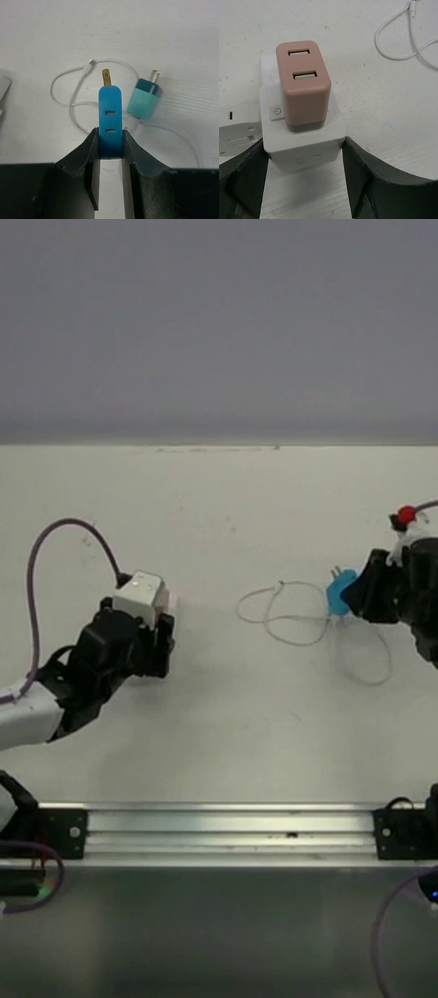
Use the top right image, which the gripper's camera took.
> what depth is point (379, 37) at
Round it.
24cm
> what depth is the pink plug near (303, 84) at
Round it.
9cm
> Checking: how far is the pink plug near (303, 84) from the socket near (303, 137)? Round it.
4cm
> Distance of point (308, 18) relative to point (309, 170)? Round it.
19cm
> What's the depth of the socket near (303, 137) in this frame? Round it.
12cm
